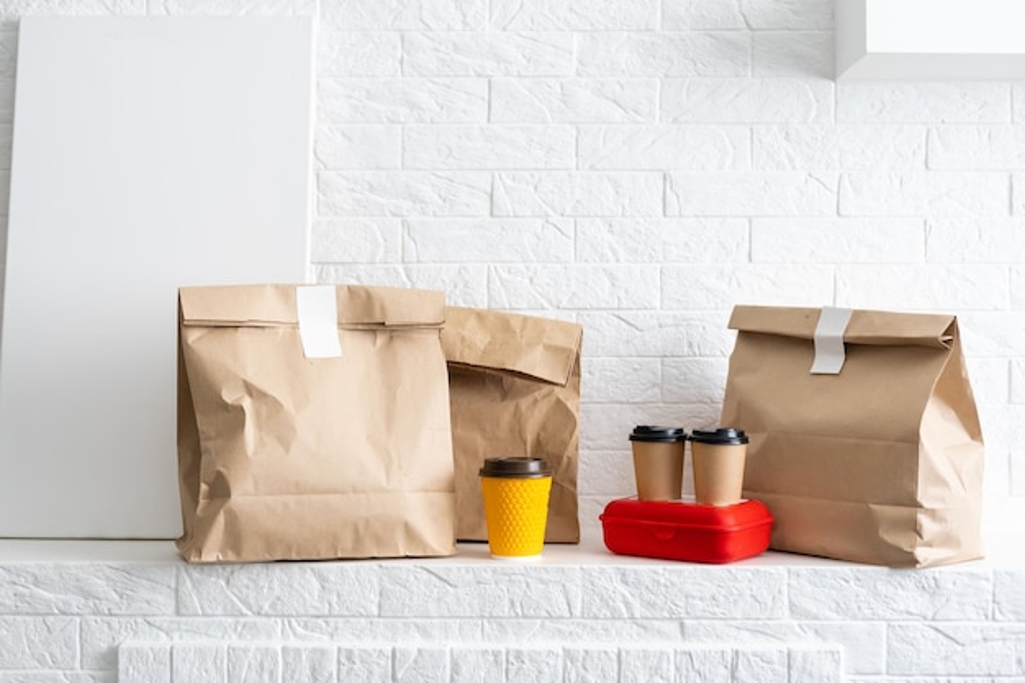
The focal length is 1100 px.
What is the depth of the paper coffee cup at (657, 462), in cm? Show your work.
Edges: (657, 425), (657, 501)
Physical size ≈ 10.6 cm
Size in the image = 501 − 425 = 76 px
Distance = focal length × physical size / size in the image = 1100 × 10.6 / 76 = 153.4 cm
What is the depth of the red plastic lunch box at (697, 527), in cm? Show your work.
Edges: (602, 530), (771, 532)
Physical size ≈ 22.8 cm
Size in the image = √((771 − 602)² + (532 − 530)²) = 169 px
Distance = focal length × physical size / size in the image = 1100 × 22.8 / 169 = 148.4 cm
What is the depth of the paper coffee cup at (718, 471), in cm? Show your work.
Edges: (718, 427), (718, 505)
Physical size ≈ 10.6 cm
Size in the image = 505 − 427 = 78 px
Distance = focal length × physical size / size in the image = 1100 × 10.6 / 78 = 149.5 cm
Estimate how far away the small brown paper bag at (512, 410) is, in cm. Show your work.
Edges: (485, 308), (482, 541)
Physical size ≈ 34.4 cm
Size in the image = √((485 − 482)² + (541 − 308)²) = 233 px
Distance = focal length × physical size / size in the image = 1100 × 34.4 / 233 = 162.4 cm
